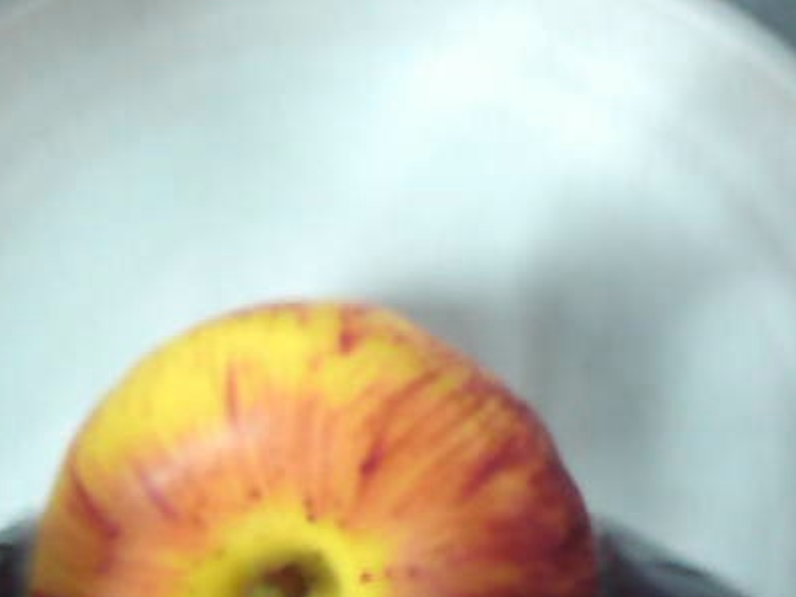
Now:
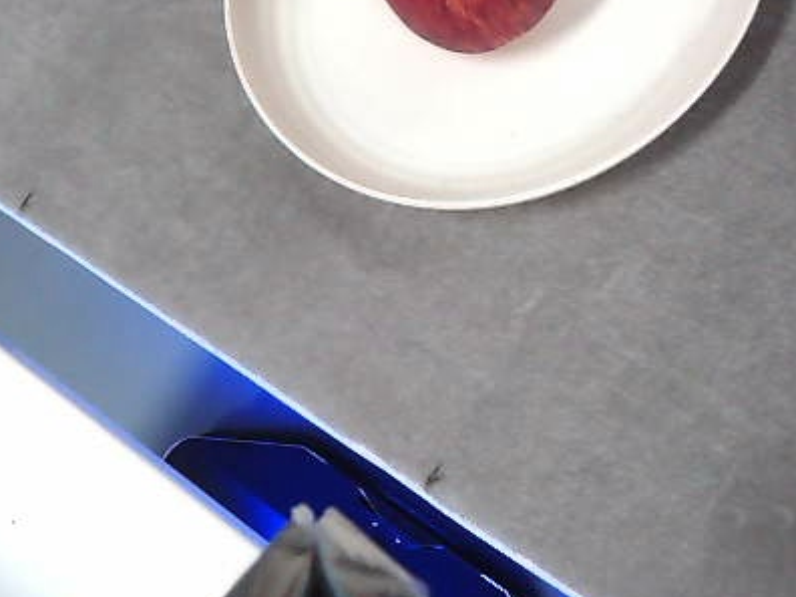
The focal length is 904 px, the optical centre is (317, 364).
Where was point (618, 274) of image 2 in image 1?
out of view
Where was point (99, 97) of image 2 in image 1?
out of view
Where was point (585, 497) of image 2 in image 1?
out of view
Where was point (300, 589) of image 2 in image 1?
on the gripper
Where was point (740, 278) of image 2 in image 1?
out of view
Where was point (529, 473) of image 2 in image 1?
out of view
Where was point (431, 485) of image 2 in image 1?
out of view
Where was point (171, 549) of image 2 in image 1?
out of view
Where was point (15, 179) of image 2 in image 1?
out of view
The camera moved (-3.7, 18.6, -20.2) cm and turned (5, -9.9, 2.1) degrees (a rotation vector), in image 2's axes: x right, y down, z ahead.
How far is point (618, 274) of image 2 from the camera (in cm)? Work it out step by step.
Match in image 1: out of view, so can't triangulate
Estimated depth ≈ 32.7 cm
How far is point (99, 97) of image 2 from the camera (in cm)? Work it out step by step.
Match in image 1: out of view, so can't triangulate
Estimated depth ≈ 40.3 cm
